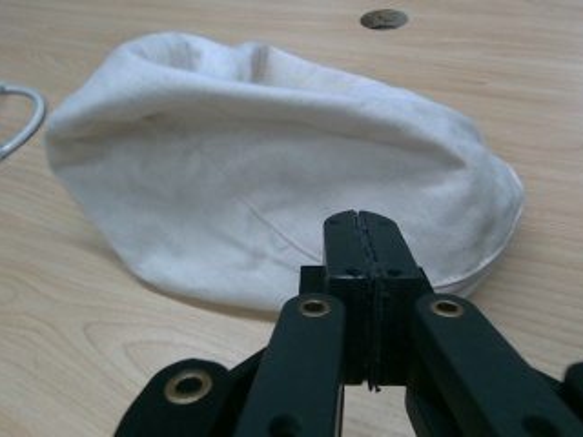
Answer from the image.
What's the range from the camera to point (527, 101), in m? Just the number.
0.285

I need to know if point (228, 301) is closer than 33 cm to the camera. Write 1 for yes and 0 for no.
1

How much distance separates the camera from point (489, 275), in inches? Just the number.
7.8

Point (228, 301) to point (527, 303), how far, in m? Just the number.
0.148

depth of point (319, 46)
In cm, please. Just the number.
38.3

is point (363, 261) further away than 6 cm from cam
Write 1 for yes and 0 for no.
1

